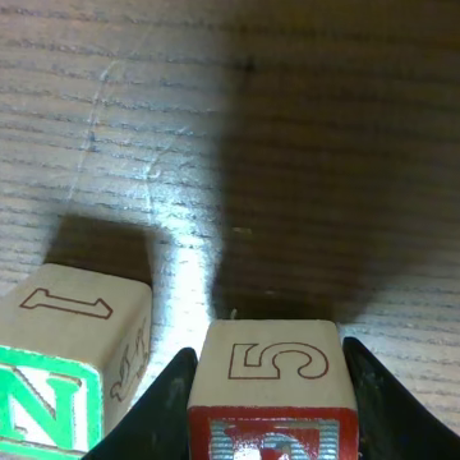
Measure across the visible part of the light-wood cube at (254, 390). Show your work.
Real size ≈ 3.0 cm
Edge pixels: (192, 390), (353, 390)
Size in the image = 353 - 192 = 161 px
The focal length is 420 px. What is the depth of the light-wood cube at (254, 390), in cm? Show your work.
Depth = focal length × real size / size in the image = 420 × 3.0 / 161 = 7.8 cm
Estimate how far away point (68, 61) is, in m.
0.086
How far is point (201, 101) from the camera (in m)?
0.087
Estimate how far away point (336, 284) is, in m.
0.100
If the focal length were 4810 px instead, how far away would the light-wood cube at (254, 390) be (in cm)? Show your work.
Depth = focal length × real size / size in the image = 4810 × 3.0 / 161 = 89.6 cm
